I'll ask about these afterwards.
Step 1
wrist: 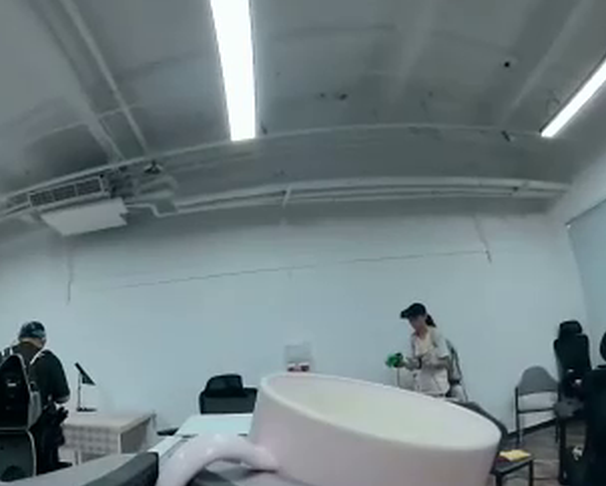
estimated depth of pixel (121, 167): 2.75 m
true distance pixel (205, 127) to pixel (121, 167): 0.97 m
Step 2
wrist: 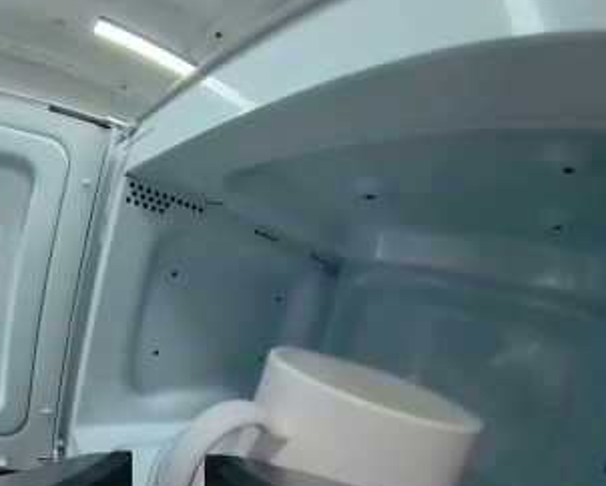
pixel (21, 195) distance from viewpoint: 0.12 m
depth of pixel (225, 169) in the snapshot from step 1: 3.35 m
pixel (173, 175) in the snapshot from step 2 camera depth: 0.16 m
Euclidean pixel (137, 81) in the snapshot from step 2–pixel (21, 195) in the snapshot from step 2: 4.10 m
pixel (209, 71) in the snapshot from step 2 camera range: 0.12 m
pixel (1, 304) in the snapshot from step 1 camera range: 2.52 m
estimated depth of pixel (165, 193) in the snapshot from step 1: 2.79 m
